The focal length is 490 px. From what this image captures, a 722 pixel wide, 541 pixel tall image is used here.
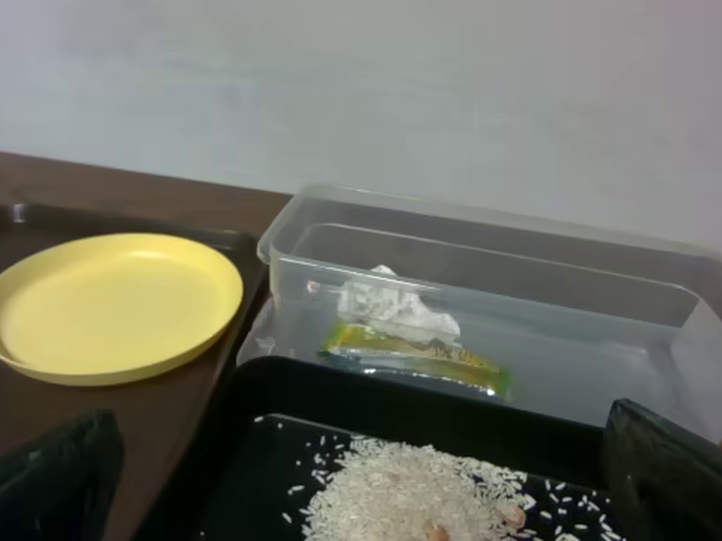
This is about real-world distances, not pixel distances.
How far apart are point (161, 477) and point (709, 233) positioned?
0.623 metres

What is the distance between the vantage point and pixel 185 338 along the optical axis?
351 millimetres

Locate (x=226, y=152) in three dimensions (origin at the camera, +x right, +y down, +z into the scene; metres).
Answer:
(-0.167, -0.146, 0.601)

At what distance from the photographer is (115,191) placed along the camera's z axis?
0.570 meters

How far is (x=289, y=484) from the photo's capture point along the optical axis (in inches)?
10.61

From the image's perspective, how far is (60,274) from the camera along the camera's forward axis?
1.293 feet

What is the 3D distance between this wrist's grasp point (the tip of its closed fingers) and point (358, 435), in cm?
21.9

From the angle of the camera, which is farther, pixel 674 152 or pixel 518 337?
pixel 674 152

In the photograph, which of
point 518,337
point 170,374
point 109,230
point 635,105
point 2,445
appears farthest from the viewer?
point 635,105

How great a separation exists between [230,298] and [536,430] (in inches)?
9.39

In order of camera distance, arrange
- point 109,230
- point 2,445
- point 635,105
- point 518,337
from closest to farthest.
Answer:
point 2,445, point 518,337, point 109,230, point 635,105

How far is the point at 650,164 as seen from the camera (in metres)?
0.544

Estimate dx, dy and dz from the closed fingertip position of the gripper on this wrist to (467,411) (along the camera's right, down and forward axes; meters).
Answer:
(0.064, 0.047, 0.190)

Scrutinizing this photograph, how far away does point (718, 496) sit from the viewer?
0.064 meters

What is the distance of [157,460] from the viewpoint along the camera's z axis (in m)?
0.273

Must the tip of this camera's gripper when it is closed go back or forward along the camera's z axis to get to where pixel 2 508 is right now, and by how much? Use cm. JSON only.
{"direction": "back", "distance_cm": 3.1}

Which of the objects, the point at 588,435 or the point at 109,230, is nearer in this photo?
the point at 588,435

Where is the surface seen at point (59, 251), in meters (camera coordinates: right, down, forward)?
(-0.252, -0.016, 0.401)

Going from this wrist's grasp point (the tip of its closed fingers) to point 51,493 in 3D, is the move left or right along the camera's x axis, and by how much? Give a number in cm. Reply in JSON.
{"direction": "left", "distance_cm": 4.6}

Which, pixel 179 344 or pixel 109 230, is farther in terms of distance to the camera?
pixel 109 230

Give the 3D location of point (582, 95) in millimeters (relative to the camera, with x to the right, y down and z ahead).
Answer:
(236, -186, 519)

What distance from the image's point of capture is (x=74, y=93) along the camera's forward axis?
58.8 cm

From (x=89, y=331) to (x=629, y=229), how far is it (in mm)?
575

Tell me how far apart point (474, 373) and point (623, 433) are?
257 millimetres

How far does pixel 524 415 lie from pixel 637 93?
407 mm

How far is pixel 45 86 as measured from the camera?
1.928 ft

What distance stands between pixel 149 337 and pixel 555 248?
12.16 inches
